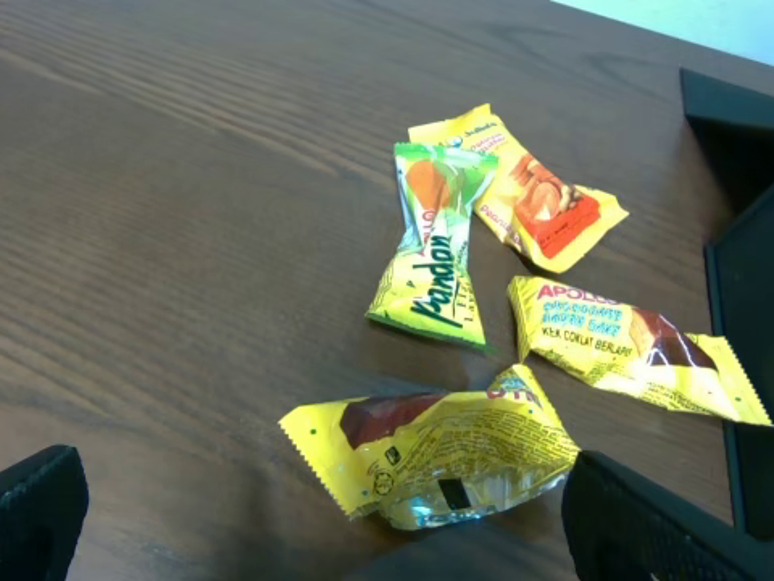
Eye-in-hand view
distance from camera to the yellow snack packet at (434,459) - 7 inches
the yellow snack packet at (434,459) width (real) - 2 inches
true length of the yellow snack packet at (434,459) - 4 inches
